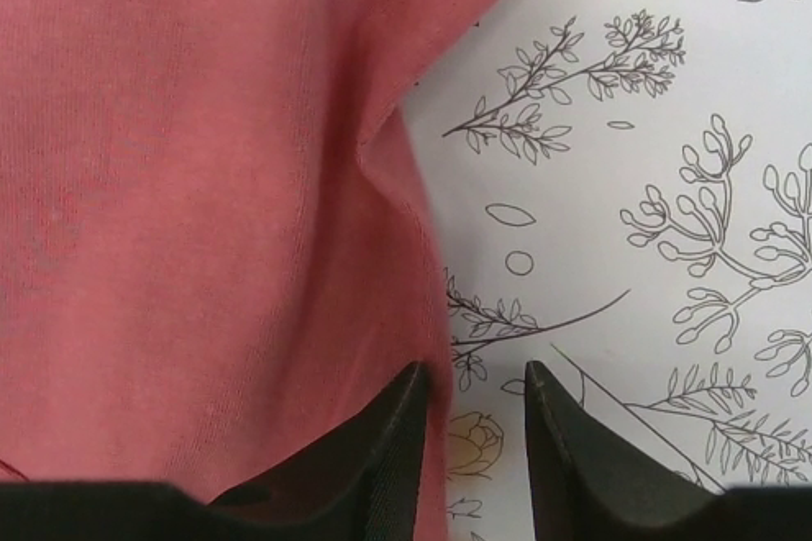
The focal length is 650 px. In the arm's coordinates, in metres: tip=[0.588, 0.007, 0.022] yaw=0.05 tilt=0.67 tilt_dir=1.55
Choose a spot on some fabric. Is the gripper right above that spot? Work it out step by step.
Fabric: pixel (200, 269)
Going straight down, the gripper lands at: (472, 368)
Error right in the image ≈ -0.059 m
Error up in the image ≈ 0.025 m
Image right, in the arm's axes = (cos(yaw), sin(yaw)) = (cos(0.05), sin(0.05)) = (0.999, 0.050)
Image up, in the arm's axes = (-sin(yaw), cos(yaw)) = (-0.050, 0.999)
Move = error right × image right + error up × image up = -0.059 × (0.999, 0.050) + 0.025 × (-0.050, 0.999) = (-0.060, 0.022) m
New position = tip + move = (0.588, 0.007) + (-0.060, 0.022) = (0.528, 0.029) m
Length of the move = √((-0.060)² + 0.022²) = 0.064 m
Lined up (within 0.02 m)? 0.064 ≥ 0.02, so no
